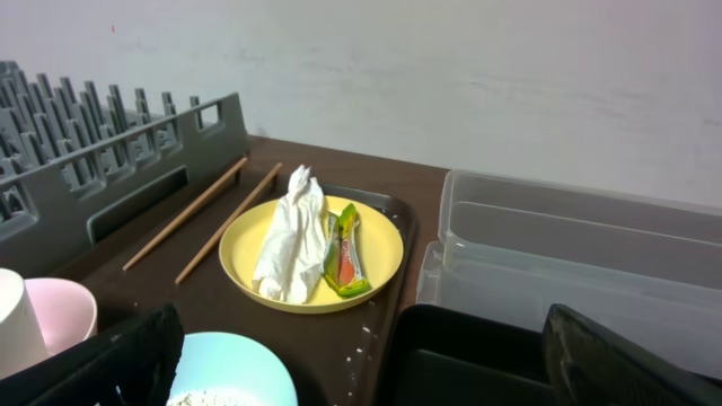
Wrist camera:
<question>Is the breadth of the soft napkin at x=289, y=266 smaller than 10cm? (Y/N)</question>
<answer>Y</answer>
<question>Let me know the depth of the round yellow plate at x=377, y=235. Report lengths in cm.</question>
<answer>40.3cm</answer>
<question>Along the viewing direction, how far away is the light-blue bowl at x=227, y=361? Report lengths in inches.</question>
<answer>9.4in</answer>
